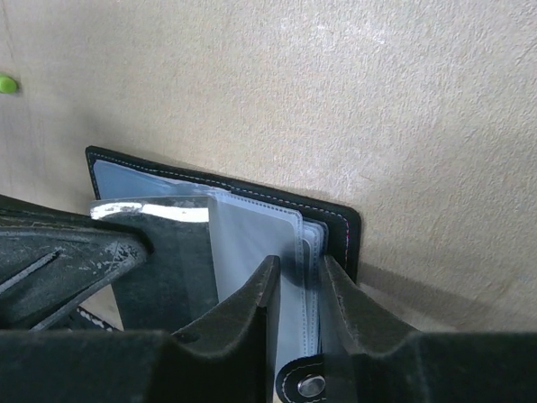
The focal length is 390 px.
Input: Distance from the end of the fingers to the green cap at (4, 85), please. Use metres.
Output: 0.209
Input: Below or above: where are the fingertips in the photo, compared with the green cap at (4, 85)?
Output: below
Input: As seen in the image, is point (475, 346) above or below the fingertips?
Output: below
